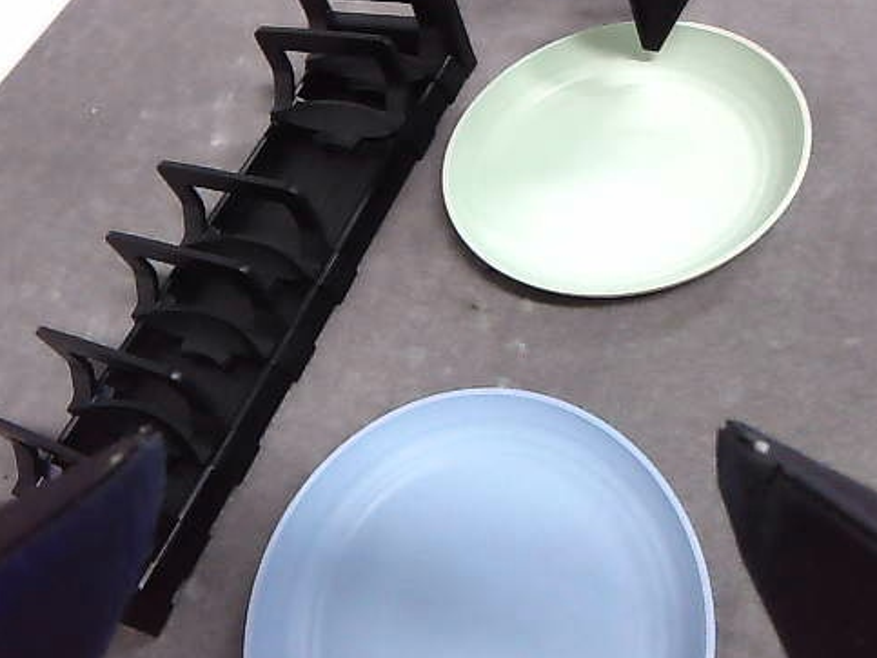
### move needed by the fingertips to reach the blue plate at pixel <485, 557>, gripper frame
a) 19 mm right, 172 mm down, 190 mm forward
b) 19 mm right, 172 mm up, 190 mm forward
a

### Is the gripper going to be short of the green plate at pixel <629, 160> even after moving 800 mm in the direction it points?
a) No
b) Yes
a

### is the green plate at pixel <629, 160> on the gripper's right side
a) No
b) Yes
b

